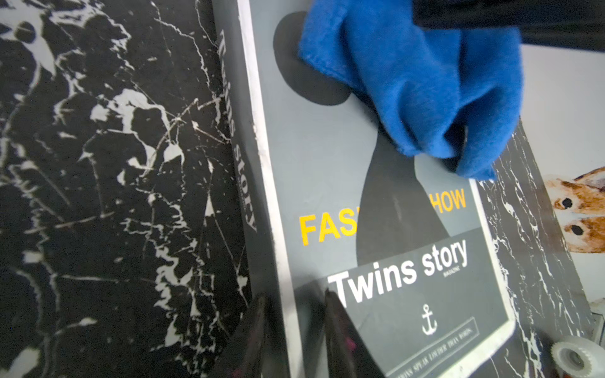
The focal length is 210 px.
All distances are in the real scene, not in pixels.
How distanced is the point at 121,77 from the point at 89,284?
85 mm

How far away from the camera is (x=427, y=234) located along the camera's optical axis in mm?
132

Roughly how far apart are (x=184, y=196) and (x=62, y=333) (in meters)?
0.059

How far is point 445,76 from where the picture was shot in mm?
108

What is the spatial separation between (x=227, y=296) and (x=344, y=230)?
6.3cm

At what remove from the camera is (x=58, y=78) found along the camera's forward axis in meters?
0.089

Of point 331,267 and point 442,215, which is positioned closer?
point 331,267

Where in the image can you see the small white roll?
[574,358]

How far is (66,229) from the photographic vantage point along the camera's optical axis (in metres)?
0.081

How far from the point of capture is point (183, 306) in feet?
0.302

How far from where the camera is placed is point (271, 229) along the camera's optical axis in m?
0.088

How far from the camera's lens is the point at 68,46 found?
0.093m

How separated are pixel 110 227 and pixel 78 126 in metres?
0.043

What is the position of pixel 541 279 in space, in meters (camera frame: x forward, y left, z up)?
(0.279, -0.324, -0.117)

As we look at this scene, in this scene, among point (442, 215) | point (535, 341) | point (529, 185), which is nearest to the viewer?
point (442, 215)

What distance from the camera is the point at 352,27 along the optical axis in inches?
4.28

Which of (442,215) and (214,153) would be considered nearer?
(214,153)

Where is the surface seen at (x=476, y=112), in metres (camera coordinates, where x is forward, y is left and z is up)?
(0.123, -0.104, 0.039)
